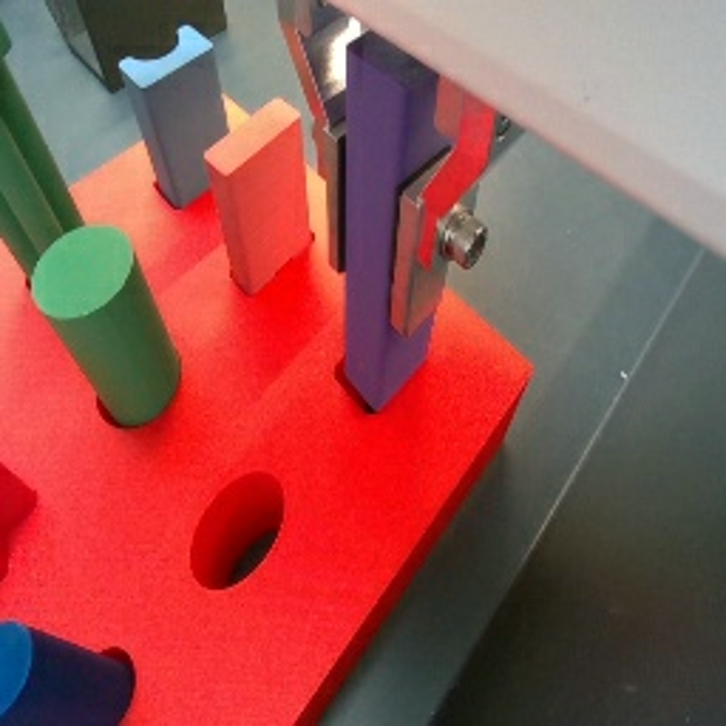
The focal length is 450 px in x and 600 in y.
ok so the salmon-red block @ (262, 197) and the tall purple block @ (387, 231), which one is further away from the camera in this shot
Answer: The salmon-red block.
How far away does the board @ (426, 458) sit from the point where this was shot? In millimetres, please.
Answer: 171mm.
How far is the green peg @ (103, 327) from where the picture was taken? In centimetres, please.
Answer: 14.3cm.
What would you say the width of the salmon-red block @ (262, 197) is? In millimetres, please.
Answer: 40mm.
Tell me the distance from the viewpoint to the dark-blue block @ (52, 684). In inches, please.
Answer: 4.0in.
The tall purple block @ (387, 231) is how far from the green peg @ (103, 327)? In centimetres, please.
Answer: 9.4cm.
